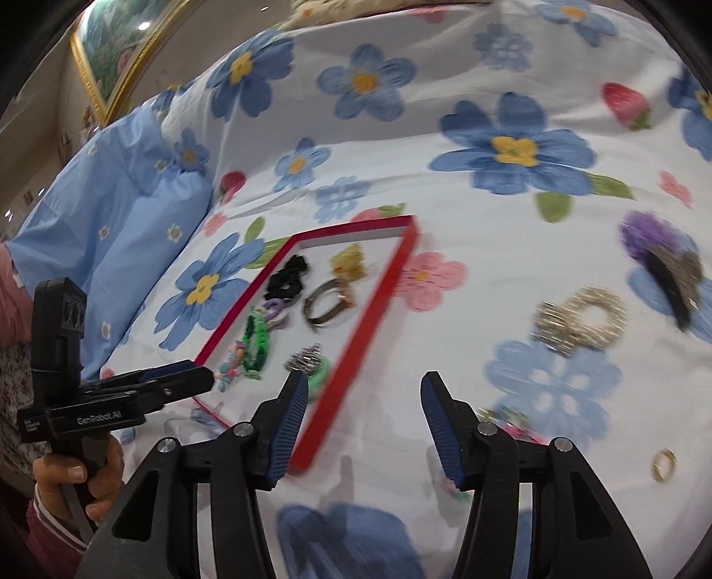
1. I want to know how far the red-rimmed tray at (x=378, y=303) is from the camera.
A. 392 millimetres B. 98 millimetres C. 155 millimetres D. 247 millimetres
D
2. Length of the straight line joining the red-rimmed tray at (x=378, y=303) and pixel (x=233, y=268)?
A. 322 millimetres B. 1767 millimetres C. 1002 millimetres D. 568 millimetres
A
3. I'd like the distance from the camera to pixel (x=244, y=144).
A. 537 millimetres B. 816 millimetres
A
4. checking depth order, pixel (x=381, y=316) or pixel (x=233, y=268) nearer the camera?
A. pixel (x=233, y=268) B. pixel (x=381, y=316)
B
